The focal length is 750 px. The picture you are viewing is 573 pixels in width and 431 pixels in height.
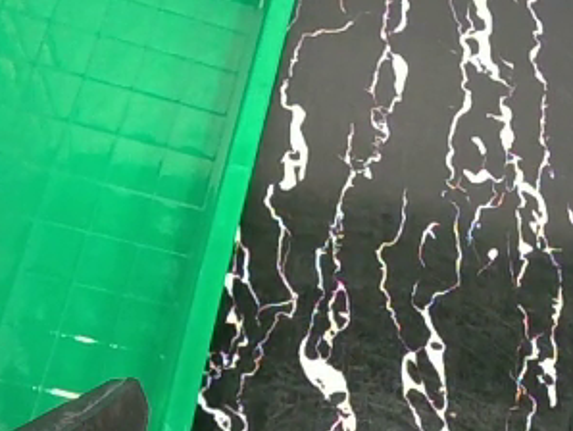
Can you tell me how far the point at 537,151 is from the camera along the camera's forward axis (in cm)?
44.9

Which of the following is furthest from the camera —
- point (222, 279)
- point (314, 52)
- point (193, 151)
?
point (314, 52)

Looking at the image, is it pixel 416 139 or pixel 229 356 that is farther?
pixel 416 139

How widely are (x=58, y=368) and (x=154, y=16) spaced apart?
0.202 metres

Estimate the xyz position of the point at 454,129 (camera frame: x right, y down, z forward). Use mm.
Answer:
(100, -50, 445)

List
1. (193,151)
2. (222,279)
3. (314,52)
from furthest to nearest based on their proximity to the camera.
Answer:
(314,52) → (193,151) → (222,279)

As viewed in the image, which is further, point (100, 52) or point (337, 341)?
point (100, 52)

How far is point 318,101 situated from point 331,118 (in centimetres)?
1.3

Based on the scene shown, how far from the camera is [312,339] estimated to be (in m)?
0.385

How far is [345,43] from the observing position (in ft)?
1.496

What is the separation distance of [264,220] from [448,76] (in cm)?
15.0

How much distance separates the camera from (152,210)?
39.9 cm

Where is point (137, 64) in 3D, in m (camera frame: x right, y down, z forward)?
(-0.079, -0.080, 0.429)

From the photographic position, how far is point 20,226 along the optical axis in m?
0.386

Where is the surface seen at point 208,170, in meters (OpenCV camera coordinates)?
(-0.040, -0.023, 0.412)

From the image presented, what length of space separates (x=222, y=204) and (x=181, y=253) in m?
0.064

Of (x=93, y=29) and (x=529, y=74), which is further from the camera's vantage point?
(x=529, y=74)

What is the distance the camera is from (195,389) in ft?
1.016

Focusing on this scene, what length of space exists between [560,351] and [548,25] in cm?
21.5

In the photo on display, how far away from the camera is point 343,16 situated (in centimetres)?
46.3

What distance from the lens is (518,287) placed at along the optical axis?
41.3 centimetres

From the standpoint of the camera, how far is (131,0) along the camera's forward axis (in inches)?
17.48

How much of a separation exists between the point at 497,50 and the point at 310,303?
8.11 inches
